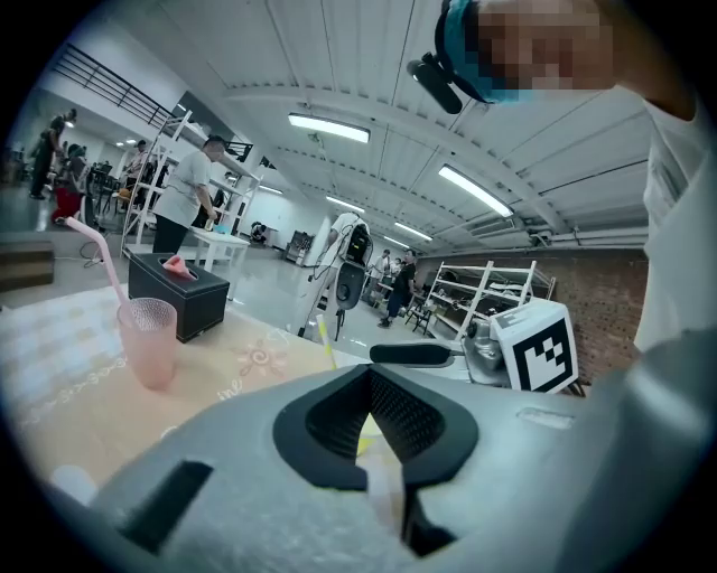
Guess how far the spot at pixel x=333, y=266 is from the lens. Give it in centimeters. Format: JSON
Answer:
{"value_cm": 164.9}
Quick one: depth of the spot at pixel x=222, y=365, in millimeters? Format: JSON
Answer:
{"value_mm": 214}
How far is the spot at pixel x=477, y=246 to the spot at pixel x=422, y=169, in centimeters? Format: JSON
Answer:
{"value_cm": 262.7}
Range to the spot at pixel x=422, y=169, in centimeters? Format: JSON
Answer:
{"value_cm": 249.1}
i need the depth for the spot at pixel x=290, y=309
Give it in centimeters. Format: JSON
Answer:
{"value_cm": 235.8}
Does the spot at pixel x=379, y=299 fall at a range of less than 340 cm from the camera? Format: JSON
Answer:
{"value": false}
